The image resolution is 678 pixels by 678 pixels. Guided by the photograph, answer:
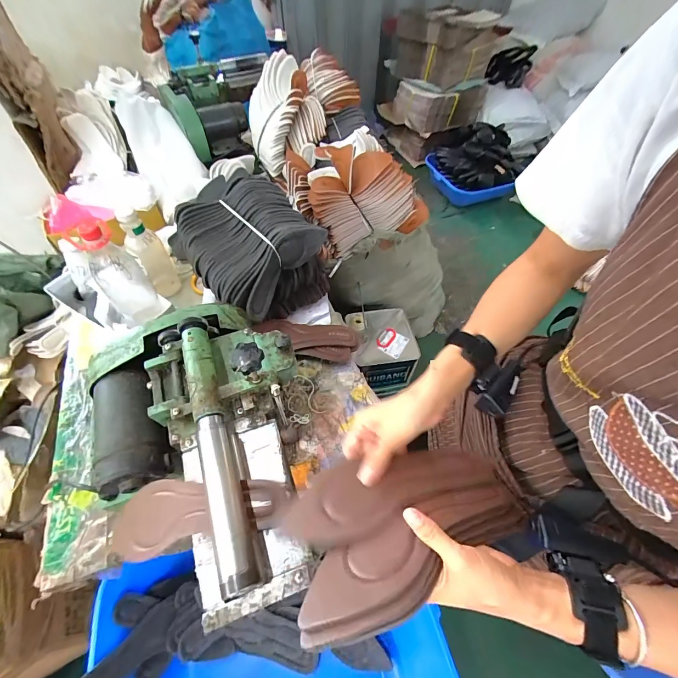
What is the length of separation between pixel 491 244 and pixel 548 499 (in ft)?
6.24

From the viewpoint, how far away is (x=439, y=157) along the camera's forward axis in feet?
6.64

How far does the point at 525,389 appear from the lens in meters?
0.41

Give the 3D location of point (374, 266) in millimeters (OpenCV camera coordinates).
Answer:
(117, -239, 1110)

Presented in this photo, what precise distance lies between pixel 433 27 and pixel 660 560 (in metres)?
2.25

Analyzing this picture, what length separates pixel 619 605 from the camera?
0.26m

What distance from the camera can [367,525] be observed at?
324 millimetres

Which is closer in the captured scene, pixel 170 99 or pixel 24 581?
pixel 24 581

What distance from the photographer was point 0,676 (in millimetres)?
675

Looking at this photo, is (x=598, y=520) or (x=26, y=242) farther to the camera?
(x=26, y=242)

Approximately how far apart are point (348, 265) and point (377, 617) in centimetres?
91.9

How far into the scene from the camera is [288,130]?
0.93 meters

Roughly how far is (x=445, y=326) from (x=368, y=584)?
1.42m

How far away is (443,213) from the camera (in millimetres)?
2022

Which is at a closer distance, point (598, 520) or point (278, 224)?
point (598, 520)

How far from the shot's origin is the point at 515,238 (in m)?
2.01

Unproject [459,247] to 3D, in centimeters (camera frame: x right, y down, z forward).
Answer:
(69.9, -53.3, 194.3)

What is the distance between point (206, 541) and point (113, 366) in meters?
0.29

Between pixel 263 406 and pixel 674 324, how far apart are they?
40.3 cm

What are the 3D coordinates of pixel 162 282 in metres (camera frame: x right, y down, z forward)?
(-0.438, -0.139, 0.828)

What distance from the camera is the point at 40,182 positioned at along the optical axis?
94.0 centimetres

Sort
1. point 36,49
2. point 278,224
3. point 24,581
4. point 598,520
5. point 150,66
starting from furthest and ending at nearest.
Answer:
1. point 150,66
2. point 36,49
3. point 24,581
4. point 278,224
5. point 598,520

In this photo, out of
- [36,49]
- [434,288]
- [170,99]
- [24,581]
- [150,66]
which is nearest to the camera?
[24,581]
